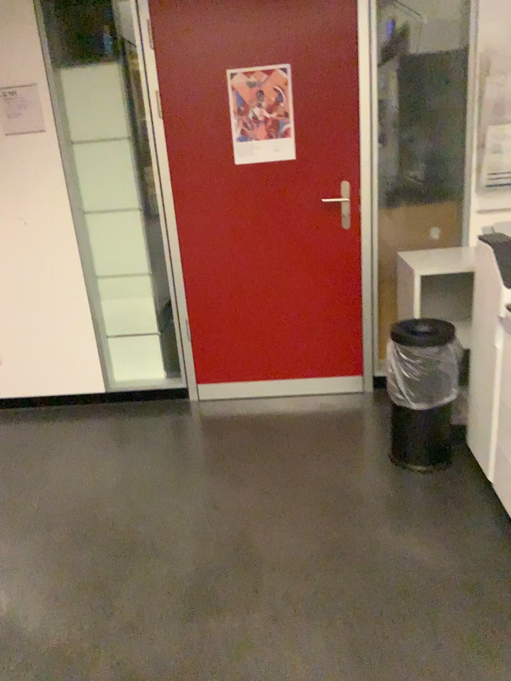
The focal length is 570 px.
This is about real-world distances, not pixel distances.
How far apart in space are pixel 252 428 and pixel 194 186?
125 centimetres

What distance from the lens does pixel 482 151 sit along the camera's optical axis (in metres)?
2.67

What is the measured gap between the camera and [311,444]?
2674 mm

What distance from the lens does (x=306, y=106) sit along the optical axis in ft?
8.82

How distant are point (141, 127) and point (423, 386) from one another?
1852mm

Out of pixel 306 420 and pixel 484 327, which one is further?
pixel 306 420

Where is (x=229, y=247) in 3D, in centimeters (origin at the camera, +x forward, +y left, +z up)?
(294, 13, 44)

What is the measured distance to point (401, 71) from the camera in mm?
2713

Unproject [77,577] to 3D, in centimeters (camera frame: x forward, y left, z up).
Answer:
(195, 61, -84)

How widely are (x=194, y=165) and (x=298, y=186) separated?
52 centimetres

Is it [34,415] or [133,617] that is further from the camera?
[34,415]

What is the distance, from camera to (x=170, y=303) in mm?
3135

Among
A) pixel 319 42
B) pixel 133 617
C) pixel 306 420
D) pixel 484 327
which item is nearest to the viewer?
pixel 133 617

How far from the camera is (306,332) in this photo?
3064mm

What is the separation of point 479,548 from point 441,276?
146cm

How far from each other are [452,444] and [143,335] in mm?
1738

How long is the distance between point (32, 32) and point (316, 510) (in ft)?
8.17

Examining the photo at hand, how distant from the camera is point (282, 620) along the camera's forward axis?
5.60 feet

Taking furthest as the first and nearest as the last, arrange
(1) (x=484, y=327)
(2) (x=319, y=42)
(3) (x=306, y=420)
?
(3) (x=306, y=420), (2) (x=319, y=42), (1) (x=484, y=327)

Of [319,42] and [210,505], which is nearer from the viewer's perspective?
[210,505]

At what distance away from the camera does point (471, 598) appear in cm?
173

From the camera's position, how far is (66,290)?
3057 millimetres

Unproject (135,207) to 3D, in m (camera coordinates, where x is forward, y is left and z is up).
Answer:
(3.01, 0.63, 0.67)
